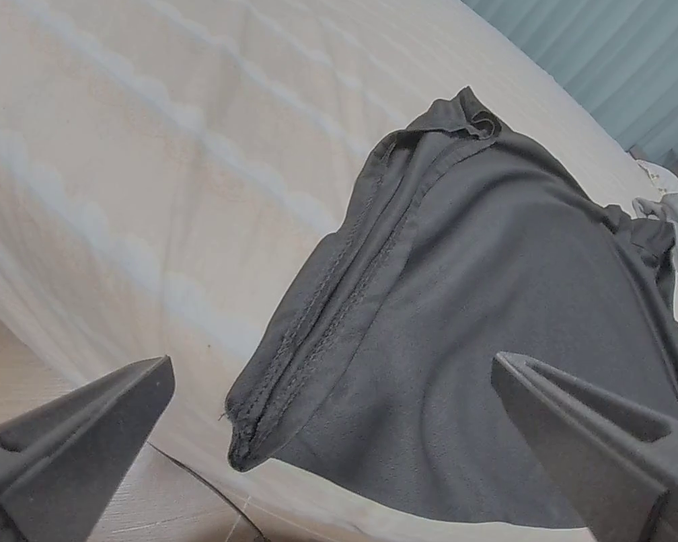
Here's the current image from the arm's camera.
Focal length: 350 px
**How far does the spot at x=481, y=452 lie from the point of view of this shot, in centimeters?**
about 16 centimeters

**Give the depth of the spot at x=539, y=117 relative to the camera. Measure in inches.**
about 21 inches

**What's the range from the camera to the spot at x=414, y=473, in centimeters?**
about 15 centimeters

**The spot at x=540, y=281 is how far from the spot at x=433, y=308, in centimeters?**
about 12 centimeters

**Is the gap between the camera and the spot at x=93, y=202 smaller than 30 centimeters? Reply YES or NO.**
YES

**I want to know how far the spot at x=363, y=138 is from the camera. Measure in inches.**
about 9 inches

